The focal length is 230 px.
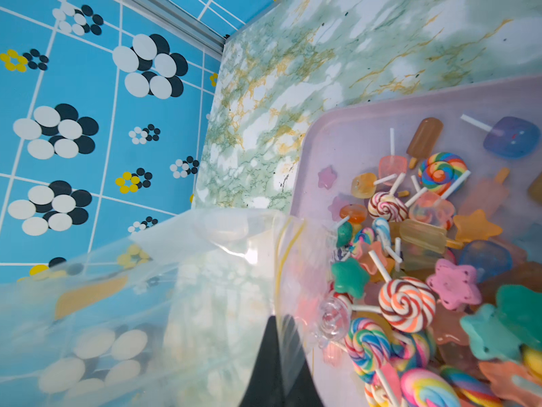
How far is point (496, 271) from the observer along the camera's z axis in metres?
0.12

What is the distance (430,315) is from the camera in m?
0.12

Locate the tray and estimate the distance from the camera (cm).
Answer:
[326, 118], 24.6 cm

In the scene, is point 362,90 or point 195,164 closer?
point 362,90

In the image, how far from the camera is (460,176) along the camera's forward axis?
0.15m

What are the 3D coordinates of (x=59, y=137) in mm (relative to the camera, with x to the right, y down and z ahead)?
(-416, -122, 447)

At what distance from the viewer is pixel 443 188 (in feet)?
0.50

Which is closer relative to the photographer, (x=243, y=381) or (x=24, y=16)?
(x=243, y=381)

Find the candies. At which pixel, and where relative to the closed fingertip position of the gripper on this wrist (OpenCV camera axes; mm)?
[428, 264], offset (97, -13, 46)

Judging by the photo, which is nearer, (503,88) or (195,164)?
(503,88)

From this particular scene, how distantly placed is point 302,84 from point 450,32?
15.9 centimetres

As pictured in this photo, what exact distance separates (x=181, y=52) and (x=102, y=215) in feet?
1.31

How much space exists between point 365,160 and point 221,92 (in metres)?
0.41

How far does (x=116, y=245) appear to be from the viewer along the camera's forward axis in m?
0.46

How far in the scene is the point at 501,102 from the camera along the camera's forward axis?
14.0cm

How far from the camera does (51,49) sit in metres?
0.42

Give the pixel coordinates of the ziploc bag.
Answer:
(181, 282)

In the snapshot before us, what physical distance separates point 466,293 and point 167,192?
0.60 metres

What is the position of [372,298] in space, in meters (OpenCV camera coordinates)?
(0.066, 0.057, 0.147)

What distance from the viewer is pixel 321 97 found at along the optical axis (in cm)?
26.7
